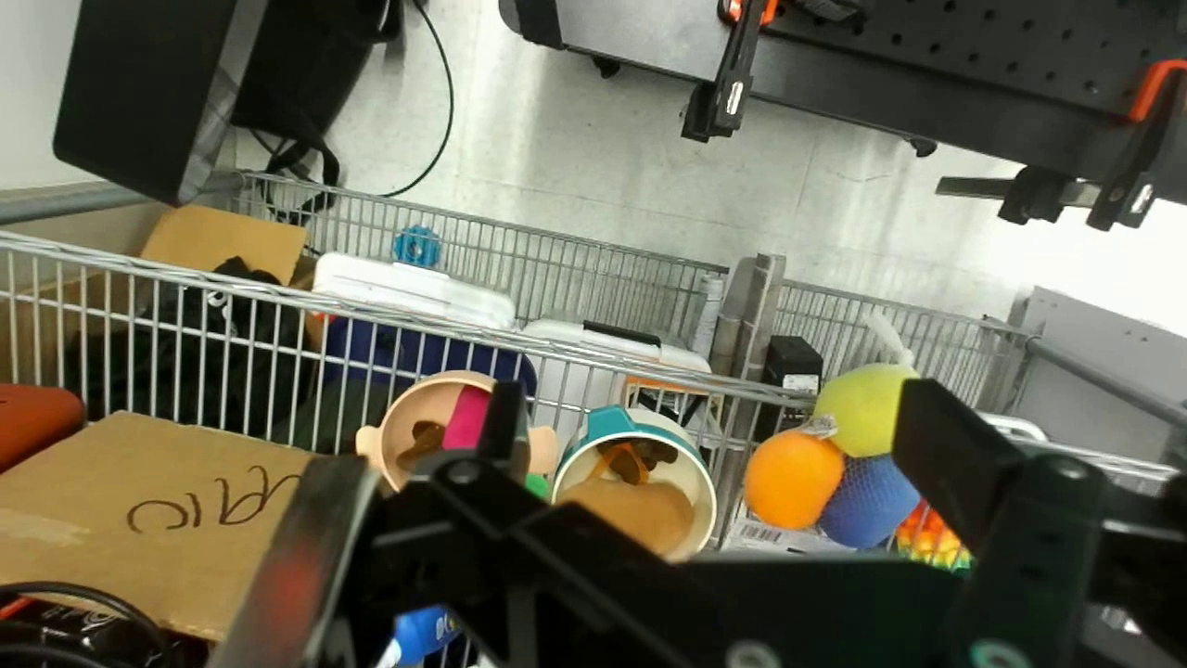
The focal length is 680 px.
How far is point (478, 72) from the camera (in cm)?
120.5
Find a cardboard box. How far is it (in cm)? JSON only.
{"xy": [142, 508], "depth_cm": 48.2}
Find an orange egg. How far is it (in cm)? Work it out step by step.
Pixel: (797, 462)
Opposite edges: (778, 526), (805, 433)
Size in pixels = sqrt((805 - 778)^2 + (526 - 433)^2) = 97 px
Real size ≈ 7.4 cm
Distance = focal length * real size / size in pixels = 680 * 7.4 / 97 = 51.9 cm
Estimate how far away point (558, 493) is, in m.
0.541
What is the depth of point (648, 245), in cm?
127.4
